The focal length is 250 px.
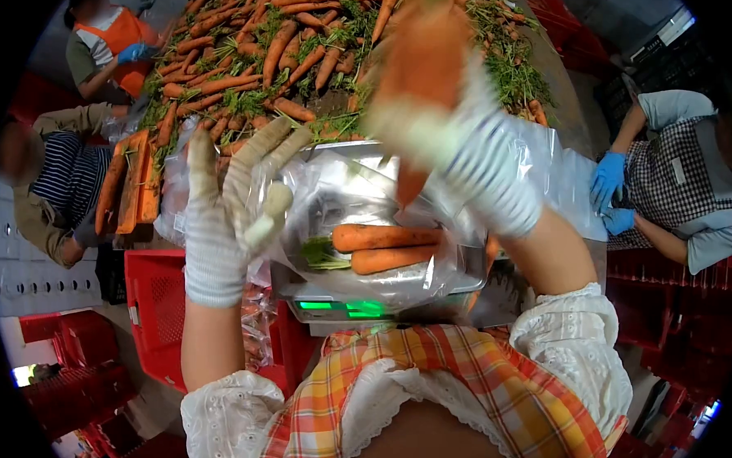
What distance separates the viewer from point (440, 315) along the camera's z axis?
43.7 centimetres

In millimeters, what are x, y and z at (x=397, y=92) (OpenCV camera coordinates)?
(15, -65, 108)

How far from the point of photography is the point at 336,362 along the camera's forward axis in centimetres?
25.9

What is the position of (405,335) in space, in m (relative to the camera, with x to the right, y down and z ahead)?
(0.045, 0.122, 0.268)

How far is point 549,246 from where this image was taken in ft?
0.58

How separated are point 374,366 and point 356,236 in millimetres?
181

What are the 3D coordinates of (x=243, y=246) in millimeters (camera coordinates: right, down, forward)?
(-102, 14, 192)

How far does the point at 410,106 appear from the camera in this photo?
10.7 centimetres

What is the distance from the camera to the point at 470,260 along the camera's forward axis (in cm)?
37.6

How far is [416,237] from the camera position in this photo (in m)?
0.35

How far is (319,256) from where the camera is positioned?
1.191 ft

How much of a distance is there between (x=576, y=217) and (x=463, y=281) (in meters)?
0.40

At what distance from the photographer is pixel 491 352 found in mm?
215

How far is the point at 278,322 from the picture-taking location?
1.582ft
